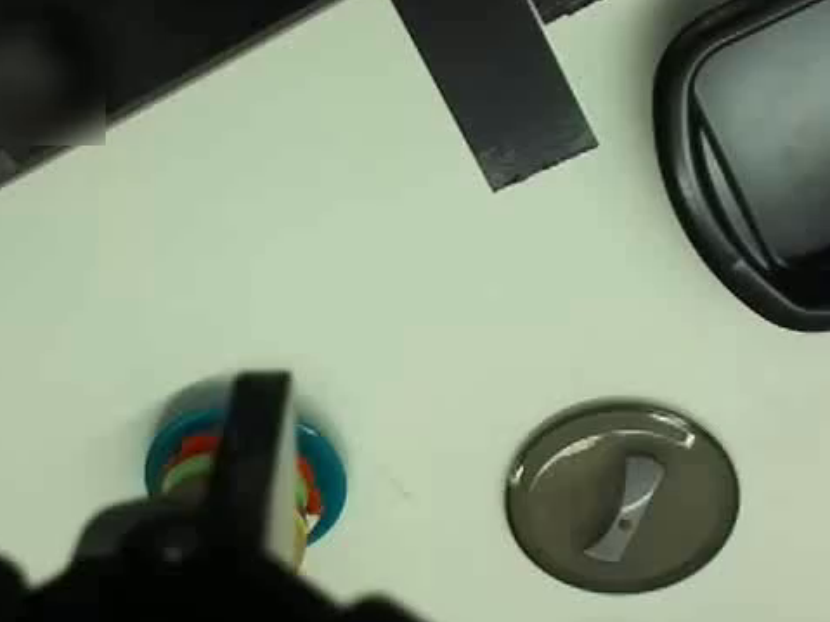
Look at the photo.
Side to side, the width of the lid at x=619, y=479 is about 4 inches.
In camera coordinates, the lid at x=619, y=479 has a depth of 24 inches.
